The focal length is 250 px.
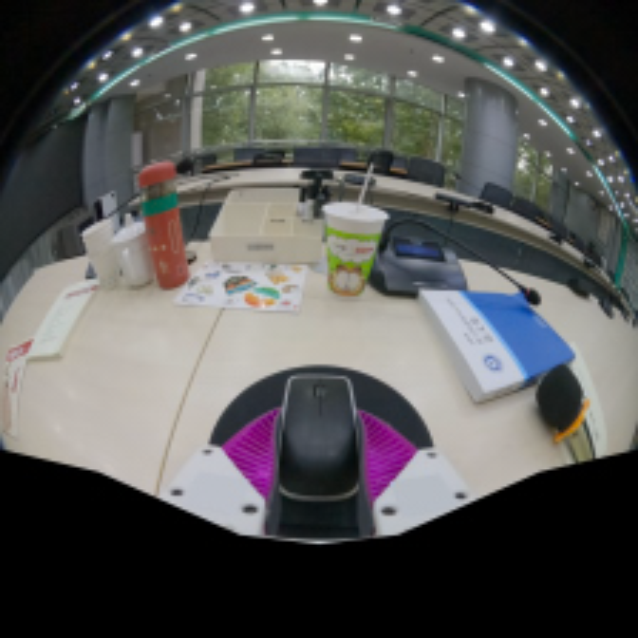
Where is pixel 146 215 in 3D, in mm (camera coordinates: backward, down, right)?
(-300, -165, -276)

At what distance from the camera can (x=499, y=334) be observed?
0.30 metres

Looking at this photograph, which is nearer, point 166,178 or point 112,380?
point 112,380

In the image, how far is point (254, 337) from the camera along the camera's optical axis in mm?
312

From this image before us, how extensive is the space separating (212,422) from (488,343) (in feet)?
1.17

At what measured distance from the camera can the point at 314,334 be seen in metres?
0.32

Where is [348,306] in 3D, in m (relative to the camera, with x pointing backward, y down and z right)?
(-0.377, -0.018, 0.045)

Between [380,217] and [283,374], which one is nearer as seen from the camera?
[283,374]

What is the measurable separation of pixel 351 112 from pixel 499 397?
5432mm

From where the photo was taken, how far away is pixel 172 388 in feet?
0.78

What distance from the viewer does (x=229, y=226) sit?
464 millimetres

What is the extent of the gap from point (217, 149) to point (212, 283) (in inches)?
206.48

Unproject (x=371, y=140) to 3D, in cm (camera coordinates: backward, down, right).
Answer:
(-408.4, -364.4, 107.4)

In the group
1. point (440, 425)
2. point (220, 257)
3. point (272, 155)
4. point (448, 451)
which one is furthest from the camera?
point (272, 155)

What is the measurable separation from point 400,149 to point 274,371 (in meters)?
5.63

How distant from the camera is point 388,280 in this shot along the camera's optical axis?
1.318 feet

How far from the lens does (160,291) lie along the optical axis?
38.2 centimetres

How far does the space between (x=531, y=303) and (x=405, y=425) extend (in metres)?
0.39

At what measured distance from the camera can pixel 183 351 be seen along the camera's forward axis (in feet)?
0.93

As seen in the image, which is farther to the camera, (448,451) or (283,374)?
(283,374)

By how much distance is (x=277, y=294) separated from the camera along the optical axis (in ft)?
1.27

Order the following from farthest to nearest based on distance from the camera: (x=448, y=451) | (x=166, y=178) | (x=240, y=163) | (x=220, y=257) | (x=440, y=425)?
(x=240, y=163), (x=220, y=257), (x=166, y=178), (x=440, y=425), (x=448, y=451)

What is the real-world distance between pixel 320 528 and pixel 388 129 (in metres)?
5.71
